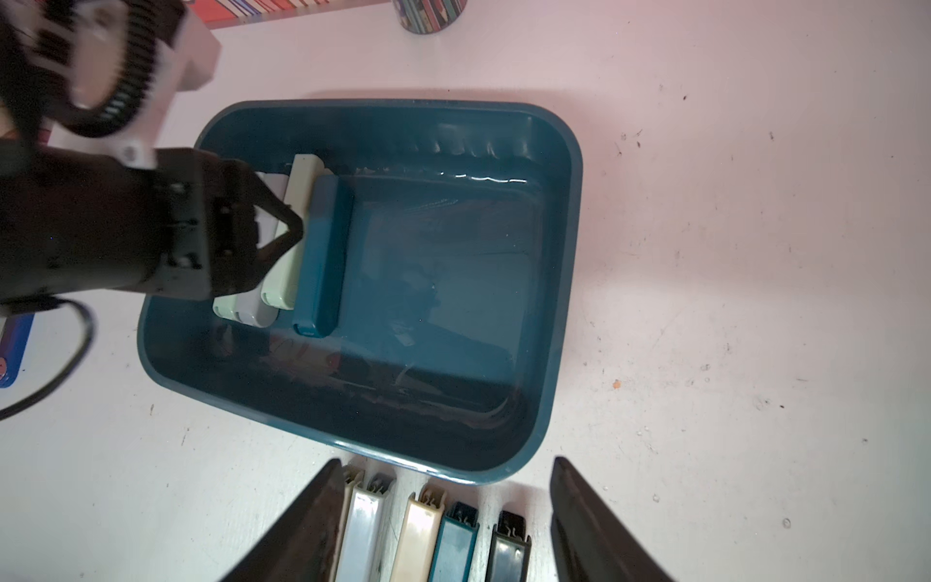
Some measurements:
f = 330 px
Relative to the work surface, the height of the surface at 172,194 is 17.5 cm.
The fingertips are 18.4 cm off the work surface.
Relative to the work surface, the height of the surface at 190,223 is 16.8 cm.
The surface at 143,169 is 18.0 cm above the work surface.
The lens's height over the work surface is 28.6 cm.
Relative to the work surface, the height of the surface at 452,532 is 2.7 cm.
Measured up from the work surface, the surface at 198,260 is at 16.1 cm.
